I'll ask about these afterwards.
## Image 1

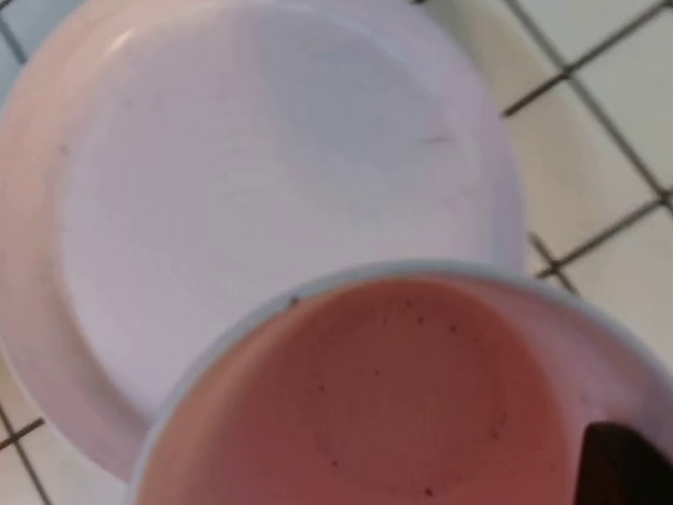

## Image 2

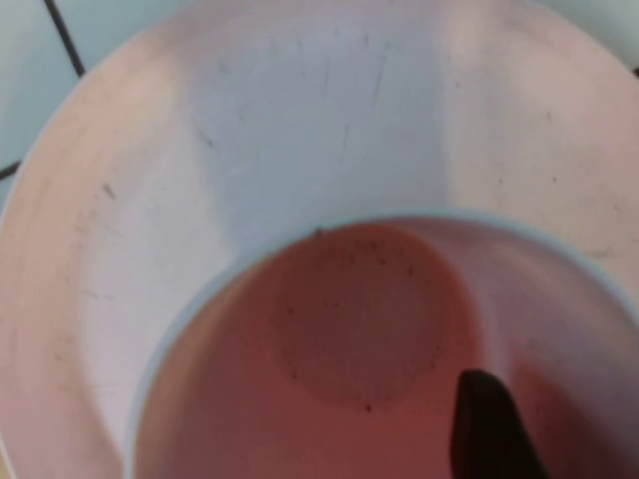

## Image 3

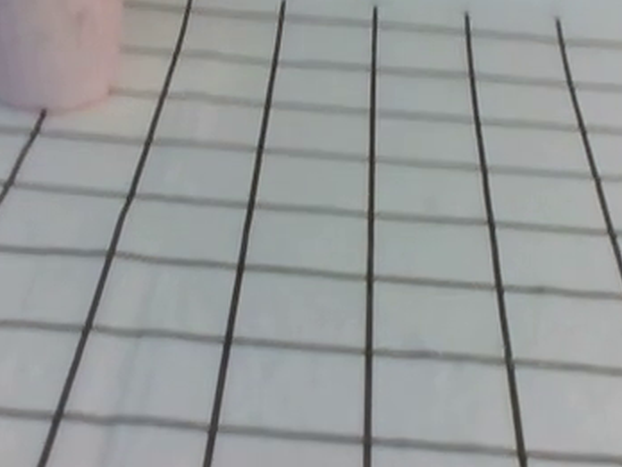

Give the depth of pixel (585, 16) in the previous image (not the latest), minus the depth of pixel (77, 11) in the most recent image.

-25.5 cm.

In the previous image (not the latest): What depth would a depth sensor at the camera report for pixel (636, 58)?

Approx. 17.5 cm.

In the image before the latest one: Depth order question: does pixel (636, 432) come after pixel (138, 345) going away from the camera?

No.

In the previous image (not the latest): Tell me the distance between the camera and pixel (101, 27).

Approx. 17.7 cm.

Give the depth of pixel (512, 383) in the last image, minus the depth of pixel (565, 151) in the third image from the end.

9.3 cm.

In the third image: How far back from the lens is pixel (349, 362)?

Approx. 35.0 cm.

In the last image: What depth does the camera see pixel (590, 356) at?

Approx. 36.0 cm.

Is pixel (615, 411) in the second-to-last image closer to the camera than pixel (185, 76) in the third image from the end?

Yes.

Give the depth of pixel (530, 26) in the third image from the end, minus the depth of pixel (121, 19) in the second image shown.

8.5 cm.

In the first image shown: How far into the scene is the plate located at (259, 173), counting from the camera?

Approx. 27.1 cm.

